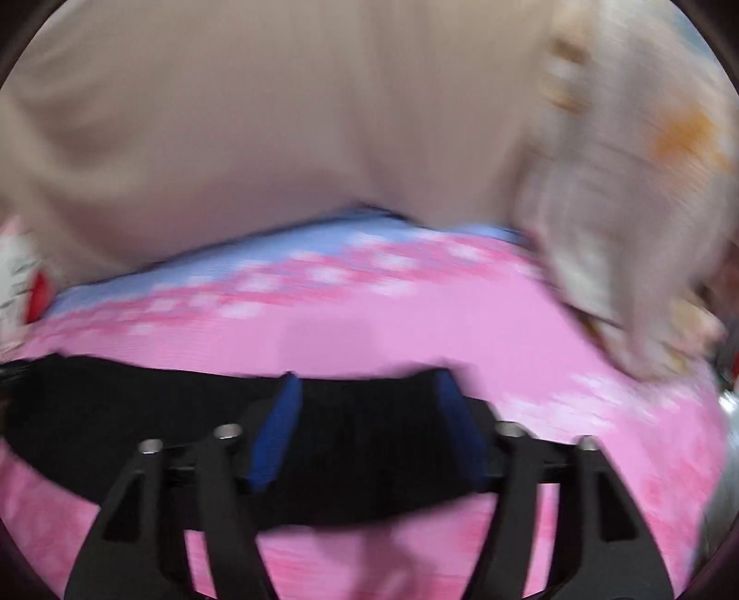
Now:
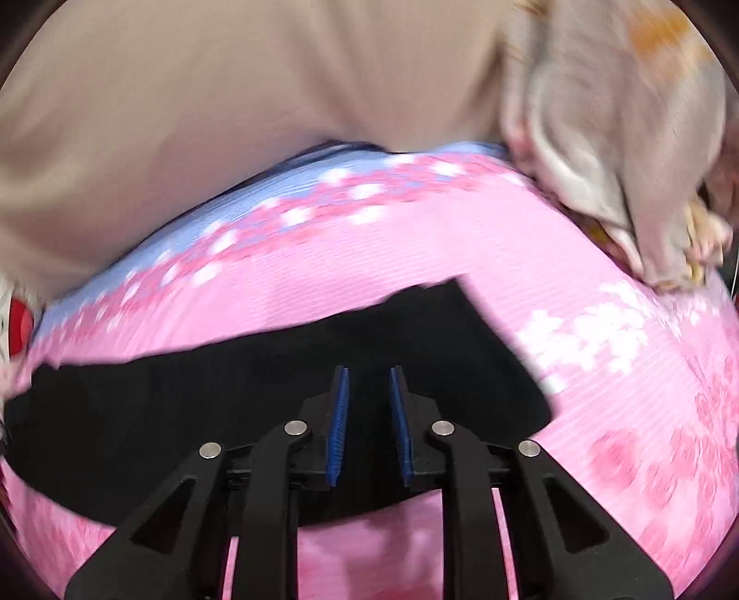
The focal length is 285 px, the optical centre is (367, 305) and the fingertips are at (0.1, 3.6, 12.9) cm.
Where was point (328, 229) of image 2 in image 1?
[353, 293]
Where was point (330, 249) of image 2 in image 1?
[352, 311]
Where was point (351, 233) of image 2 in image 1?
[373, 301]
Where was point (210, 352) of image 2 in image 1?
[233, 382]
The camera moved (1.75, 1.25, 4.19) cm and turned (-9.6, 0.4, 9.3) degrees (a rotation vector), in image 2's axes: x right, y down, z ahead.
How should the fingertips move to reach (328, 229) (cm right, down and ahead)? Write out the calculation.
Same point in image 1: (353, 293)
Lens distortion: too large to triangulate
Depth ~ 28.1 cm
Right of the camera ~ -3.9 cm
Down from the camera ~ -7.7 cm
Offset = (right, down, depth) - fingertips = (-3.9, -7.7, 28.1) - (0.1, 3.6, 12.9) = (-4.0, -11.3, 15.2) cm
Between the fingers? no
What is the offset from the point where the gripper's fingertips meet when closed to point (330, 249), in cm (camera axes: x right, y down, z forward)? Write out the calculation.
Same point in image 1: (352, 311)
Lens distortion: too large to triangulate
Depth ~ 25.8 cm
Right of the camera = (x - centre x) * depth / focal length = (330 - 367) * 25.8 / 285 = -3.3 cm
Down from the camera = (y - centre y) * depth / focal length = (249 - 305) * 25.8 / 285 = -5.1 cm
Offset = (right, down, depth) - fingertips = (-3.3, -5.1, 25.8) - (0.1, 3.6, 12.9) = (-3.4, -8.7, 12.9) cm
Between the fingers? no
